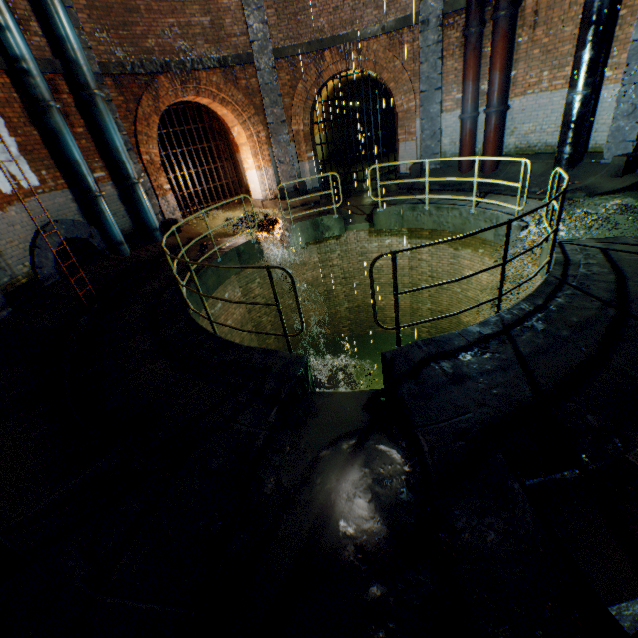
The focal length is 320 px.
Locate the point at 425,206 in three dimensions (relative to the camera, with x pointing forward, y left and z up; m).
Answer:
(9.38, -3.12, 3.30)

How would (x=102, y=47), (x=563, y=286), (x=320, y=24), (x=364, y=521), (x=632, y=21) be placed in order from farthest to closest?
1. (x=320, y=24)
2. (x=102, y=47)
3. (x=632, y=21)
4. (x=563, y=286)
5. (x=364, y=521)

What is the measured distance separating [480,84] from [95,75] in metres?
11.0

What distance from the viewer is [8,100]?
7.00 meters

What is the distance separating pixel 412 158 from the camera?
39.1 ft

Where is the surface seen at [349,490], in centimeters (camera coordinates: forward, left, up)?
(274, -26, -148)

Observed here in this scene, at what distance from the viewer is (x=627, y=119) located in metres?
7.38

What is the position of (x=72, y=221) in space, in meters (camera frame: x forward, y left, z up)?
(8.04, 6.22, 2.45)

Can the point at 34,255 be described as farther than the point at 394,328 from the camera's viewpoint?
Yes

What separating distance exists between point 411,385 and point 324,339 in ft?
31.2

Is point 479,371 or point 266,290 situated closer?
point 479,371

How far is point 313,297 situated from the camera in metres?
11.9

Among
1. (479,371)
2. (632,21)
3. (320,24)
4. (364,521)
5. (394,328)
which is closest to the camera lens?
(364,521)

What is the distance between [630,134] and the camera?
24.3ft

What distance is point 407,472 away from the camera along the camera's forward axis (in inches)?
110

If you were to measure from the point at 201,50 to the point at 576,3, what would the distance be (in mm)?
10243

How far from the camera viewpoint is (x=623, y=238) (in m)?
5.56

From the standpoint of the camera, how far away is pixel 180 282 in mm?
5207

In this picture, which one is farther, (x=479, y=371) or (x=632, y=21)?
(x=632, y=21)

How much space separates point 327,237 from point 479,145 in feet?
19.5

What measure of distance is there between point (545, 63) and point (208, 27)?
9922mm

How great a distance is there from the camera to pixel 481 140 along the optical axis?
1057cm

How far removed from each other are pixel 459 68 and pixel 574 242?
7.89 metres
